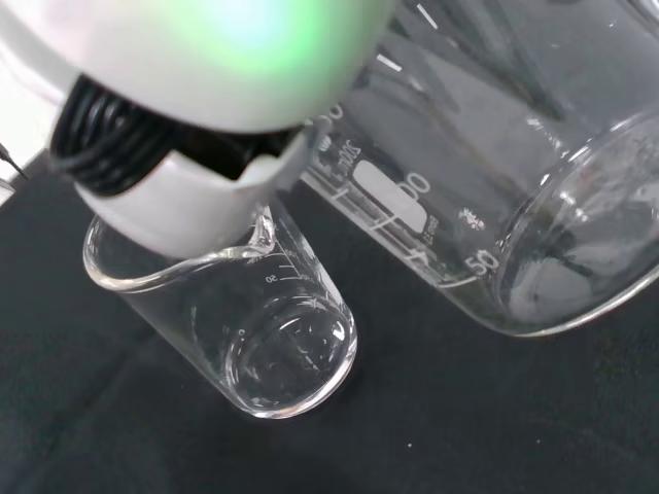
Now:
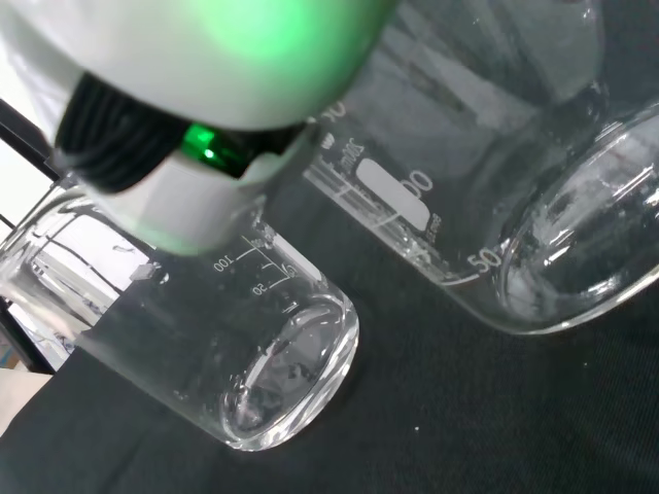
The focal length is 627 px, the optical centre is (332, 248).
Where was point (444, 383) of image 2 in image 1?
[435, 415]
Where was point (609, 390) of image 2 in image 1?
[557, 464]
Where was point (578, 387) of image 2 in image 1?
[536, 454]
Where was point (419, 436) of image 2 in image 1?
[414, 451]
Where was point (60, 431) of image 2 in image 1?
[1, 313]
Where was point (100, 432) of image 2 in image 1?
[62, 334]
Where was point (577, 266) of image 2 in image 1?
[547, 363]
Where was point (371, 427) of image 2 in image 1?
[372, 430]
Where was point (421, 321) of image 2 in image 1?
[415, 353]
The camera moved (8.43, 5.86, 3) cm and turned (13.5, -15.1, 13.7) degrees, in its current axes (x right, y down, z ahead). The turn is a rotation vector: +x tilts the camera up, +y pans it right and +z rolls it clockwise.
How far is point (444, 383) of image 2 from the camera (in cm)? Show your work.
Match in image 1: (435, 415)
Lens distortion: small
Without the rotation = (435, 415) rotated by (-13.5, 15.1, -13.7) degrees = (702, 554)
Parallax in x = 702 - 444 = 258 px
Pixels from centre = 702 - 332 = 370 px
Depth = (focal length * move right - pixels from centre * move ahead) / parallax = (627 * 8.43 - 370 * 3) / 258 = (5285.61 - 1110) / 258 = 4175.61 / 258 = 16.2 cm
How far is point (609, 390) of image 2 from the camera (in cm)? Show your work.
Match in image 1: (557, 464)
Lens distortion: small
Without the rotation = (557, 464) rotated by (-13.5, 15.1, -13.7) degrees = (895, 598)
Parallax in x = 895 - 609 = 286 px
Pixels from centre = 895 - 332 = 563 px
Depth = (focal length * move right - pixels from centre * move ahead) / parallax = (627 * 8.43 - 563 * 3) / 286 = (5285.61 - 1689) / 286 = 3596.61 / 286 = 12.6 cm
